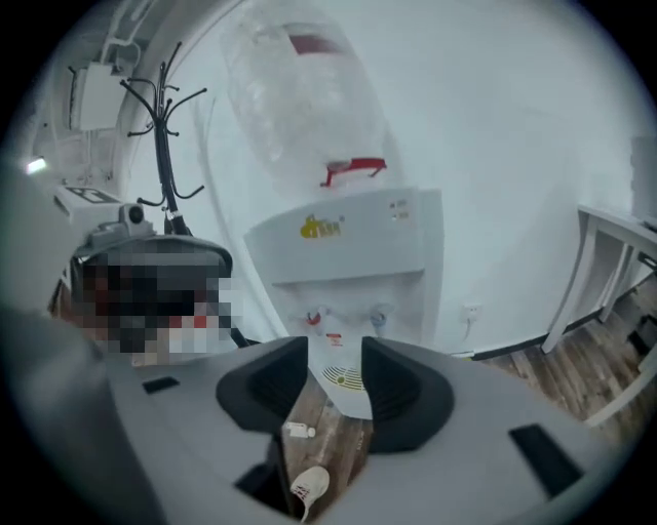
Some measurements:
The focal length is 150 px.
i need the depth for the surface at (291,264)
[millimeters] Roughly 242 mm
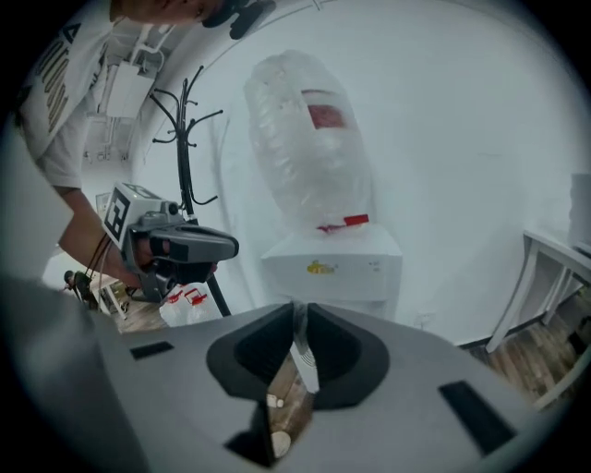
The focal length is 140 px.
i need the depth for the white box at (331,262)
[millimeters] Roughly 256 mm
